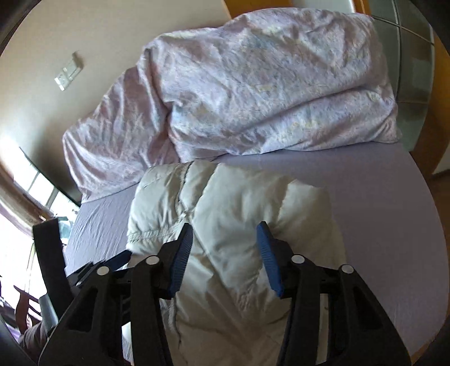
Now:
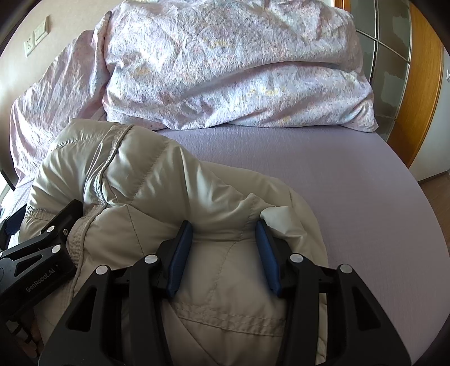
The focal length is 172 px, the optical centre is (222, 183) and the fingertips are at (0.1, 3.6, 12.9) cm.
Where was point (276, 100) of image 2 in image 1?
[313, 133]
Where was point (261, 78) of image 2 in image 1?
[301, 112]
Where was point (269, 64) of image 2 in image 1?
[306, 101]
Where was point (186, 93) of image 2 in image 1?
[243, 128]
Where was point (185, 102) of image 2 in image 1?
[242, 135]
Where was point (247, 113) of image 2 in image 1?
[292, 144]
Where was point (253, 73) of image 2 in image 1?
[294, 108]
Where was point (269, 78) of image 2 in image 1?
[307, 112]
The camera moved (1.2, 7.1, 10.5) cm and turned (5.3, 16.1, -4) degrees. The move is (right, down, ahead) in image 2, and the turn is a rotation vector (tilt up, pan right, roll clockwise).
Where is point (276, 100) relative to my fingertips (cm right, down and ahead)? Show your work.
Same point in image 1: (313, 133)
Lens distortion: large, but it has little effect on this depth
Corrected for the turn = (313, 133) rotated by (-5.3, -16.1, 4) degrees = (259, 158)
Parallax in y = 158 - 100 = 58 px
Pixels from centre = 158 - 183 = -25 px
Depth = (focal length * move down - pixels from centre * move ahead) / parallax = (172 * 7.1 - (-25) * 10.5) / 58 = (1221.2 - (-262.5)) / 58 = 1483.7 / 58 = 25.6 cm
Right of the camera ~ 9.0 cm
Down from the camera ~ -13.9 cm
From the fingertips = (right, down, depth) - fingertips = (9.0, -13.9, 25.6) - (0.1, 3.6, 12.9) = (8.9, -17.5, 12.7) cm
Would closing now pinch that exact spot? no
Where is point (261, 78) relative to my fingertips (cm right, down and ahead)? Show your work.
Same point in image 1: (301, 112)
Lens distortion: too large to triangulate
Depth ~ 24.5 cm
Right of the camera ~ 6.5 cm
Down from the camera ~ -17.6 cm
From the fingertips = (right, down, depth) - fingertips = (6.5, -17.6, 24.5) - (0.1, 3.6, 12.9) = (6.4, -21.2, 11.6) cm
Would closing now pinch that exact spot? no
